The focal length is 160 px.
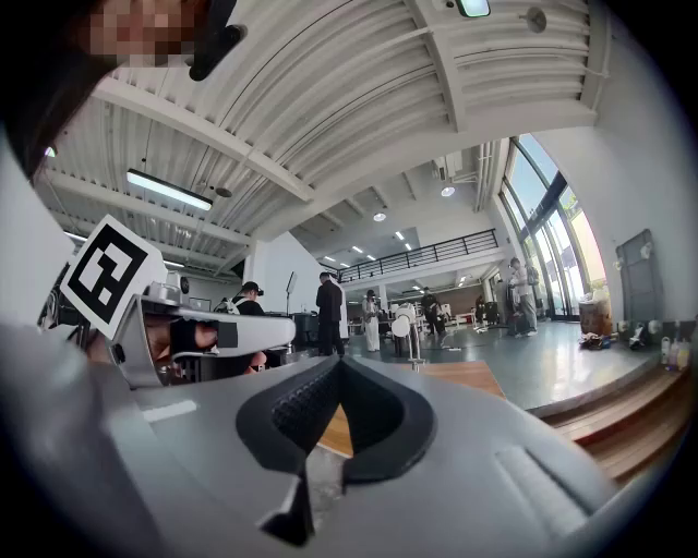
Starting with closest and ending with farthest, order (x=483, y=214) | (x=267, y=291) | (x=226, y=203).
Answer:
(x=226, y=203)
(x=267, y=291)
(x=483, y=214)

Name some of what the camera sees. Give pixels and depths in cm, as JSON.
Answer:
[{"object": "lamp", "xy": [404, 326], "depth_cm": 43.6}, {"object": "desk", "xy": [468, 375], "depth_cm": 77.9}]

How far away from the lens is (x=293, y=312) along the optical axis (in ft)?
12.412

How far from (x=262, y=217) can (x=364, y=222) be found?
6.238 m

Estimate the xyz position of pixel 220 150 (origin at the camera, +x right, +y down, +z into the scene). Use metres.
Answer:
(-1.244, -1.245, 1.153)

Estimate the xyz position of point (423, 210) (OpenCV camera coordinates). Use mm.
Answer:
(3450, -2941, 6714)

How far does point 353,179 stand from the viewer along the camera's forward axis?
1.766 m

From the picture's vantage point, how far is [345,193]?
1.958 meters

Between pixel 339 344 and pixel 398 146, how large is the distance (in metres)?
3.175

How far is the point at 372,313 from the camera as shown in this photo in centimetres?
408.9

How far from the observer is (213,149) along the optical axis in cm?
124.7

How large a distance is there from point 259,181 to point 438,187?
23.241 feet

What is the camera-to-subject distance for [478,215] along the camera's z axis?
552.2cm

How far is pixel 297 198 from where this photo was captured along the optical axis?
228.1 cm

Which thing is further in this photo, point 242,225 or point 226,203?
point 242,225

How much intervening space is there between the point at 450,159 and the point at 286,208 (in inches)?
204.15

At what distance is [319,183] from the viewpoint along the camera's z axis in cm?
205.4

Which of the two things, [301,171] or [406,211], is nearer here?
[301,171]
